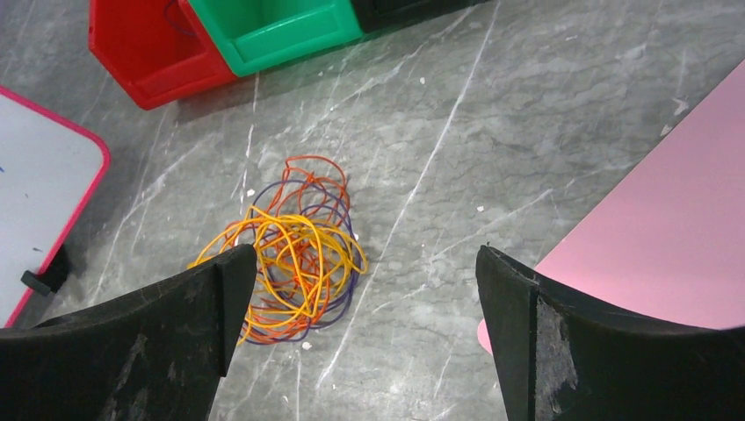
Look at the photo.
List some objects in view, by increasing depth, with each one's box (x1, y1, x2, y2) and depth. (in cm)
1. pink board: [536, 61, 745, 329], 21.8 cm
2. green plastic bin: [190, 0, 364, 76], 30.1 cm
3. whiteboard with pink frame: [0, 87, 110, 327], 35.8 cm
4. red plastic bin: [89, 0, 237, 110], 38.6 cm

